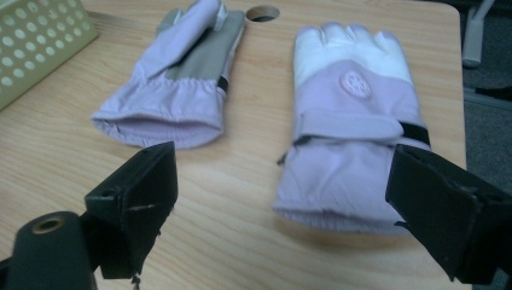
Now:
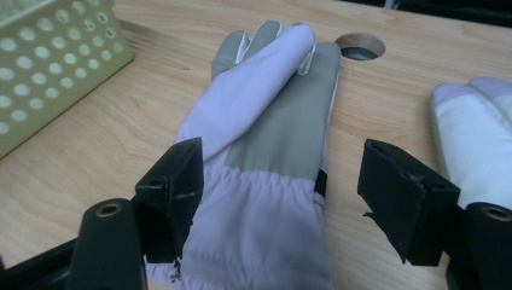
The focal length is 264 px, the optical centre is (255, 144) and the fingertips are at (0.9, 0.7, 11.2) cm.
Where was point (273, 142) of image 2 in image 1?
[193, 65]
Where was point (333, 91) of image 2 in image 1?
[236, 38]
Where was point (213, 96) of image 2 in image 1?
[156, 44]
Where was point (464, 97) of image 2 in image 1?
[308, 31]
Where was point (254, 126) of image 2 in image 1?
[183, 59]
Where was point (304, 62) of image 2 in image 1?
[218, 22]
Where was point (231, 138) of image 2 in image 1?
[166, 64]
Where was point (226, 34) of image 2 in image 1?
[167, 12]
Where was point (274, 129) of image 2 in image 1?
[195, 60]
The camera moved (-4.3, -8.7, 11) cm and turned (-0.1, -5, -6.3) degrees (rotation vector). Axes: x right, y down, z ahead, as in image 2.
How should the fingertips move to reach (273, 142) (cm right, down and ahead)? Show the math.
In image 1: (193, 65)
Lens distortion: small
Without the rotation = (193, 65) rotated by (0.1, 5, 6.3) degrees = (226, 61)
Shift in y = 61 - 142 = -81 px
Pixels from centre = 61 - 144 = -83 px
Depth = (focal length × move down - pixels from centre × move ahead) / shift = (264 × (-8.7) - (-83) × 11) / (-81) = (-2296.8 - (-913)) / (-81) = -1383.8 / (-81) = 17.1 cm
Right of the camera = (x - centre x) × depth / focal length = (273 - 255) × 17.1 / 264 = 1.2 cm
Down from the camera = (y - centre y) × depth / focal length = (142 - 144) × 17.1 / 264 = -0.1 cm
From the fingertips = (right, down, depth) - fingertips = (1.2, -0.1, 17.1) - (0.9, 0.7, 11.2) = (0.3, -0.8, 5.9) cm
Between the fingers? no
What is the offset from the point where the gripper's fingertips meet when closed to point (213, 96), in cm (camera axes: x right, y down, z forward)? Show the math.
In image 1: (156, 44)
Lens distortion: small
Without the rotation = (156, 44) rotated by (0.1, 5, 6.3) degrees = (193, 37)
Shift in y = 37 - 96 = -59 px
Pixels from centre = 37 - 144 = -107 px
Depth = (focal length × move down - pixels from centre × move ahead) / shift = (264 × (-8.7) - (-107) × 11) / (-59) = (-2296.8 - (-1177)) / (-59) = -1119.8 / (-59) = 19.0 cm
Right of the camera = (x - centre x) × depth / focal length = (213 - 255) × 19.0 / 264 = -3.0 cm
Down from the camera = (y - centre y) × depth / focal length = (96 - 144) × 19.0 / 264 = -3.5 cm
From the fingertips = (right, down, depth) - fingertips = (-3.0, -3.5, 19.0) - (0.9, 0.7, 11.2) = (-3.9, -4.2, 7.8) cm
Between the fingers? no
